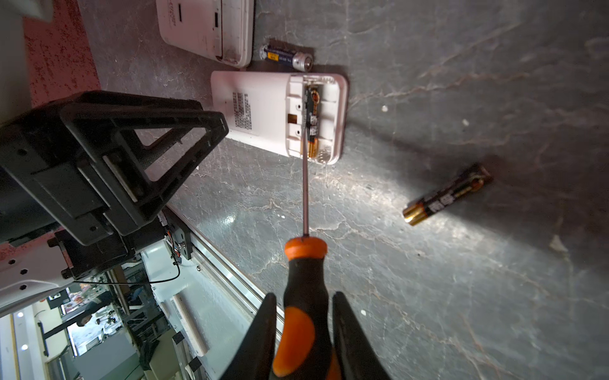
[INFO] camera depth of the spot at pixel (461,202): 11.0 centimeters
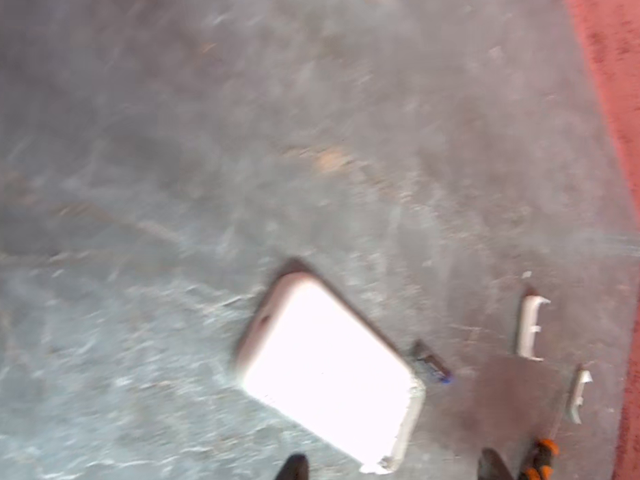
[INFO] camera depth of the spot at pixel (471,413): 36.0 centimeters
